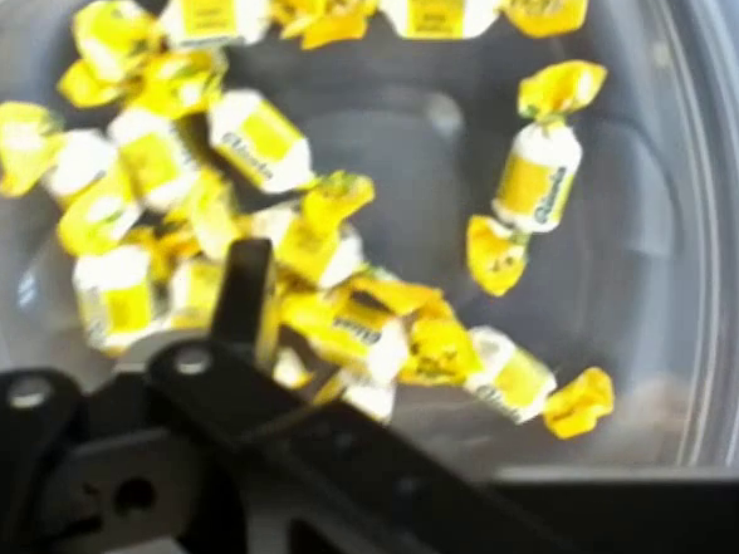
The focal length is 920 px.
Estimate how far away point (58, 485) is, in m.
0.103
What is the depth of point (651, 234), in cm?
22.0
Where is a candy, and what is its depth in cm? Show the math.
Position in the image: (215, 15)
Endpoints: (158, 19), (270, 10)
Size in the image = sqrt((270 - 158)**2 + (19 - 10)**2) = 112 px
True size ~ 2.7 cm
Depth = focal length * true size / size in the image = 920 * 2.7 / 112 = 22.2 cm
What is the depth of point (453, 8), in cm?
20.5
